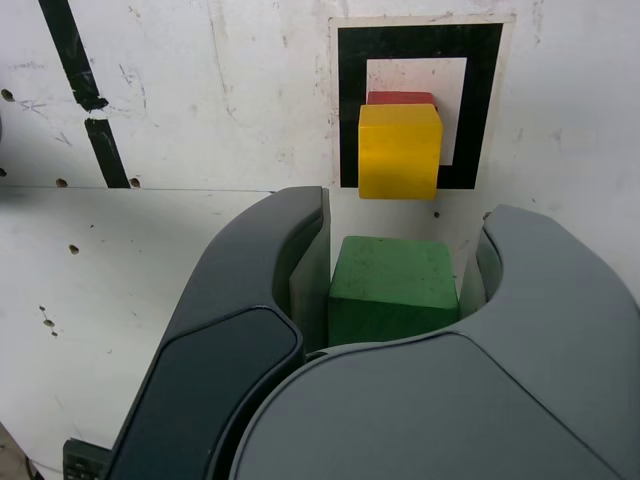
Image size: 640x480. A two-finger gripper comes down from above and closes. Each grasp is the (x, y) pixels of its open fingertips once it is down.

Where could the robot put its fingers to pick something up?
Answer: [[341, 144], [452, 141]]

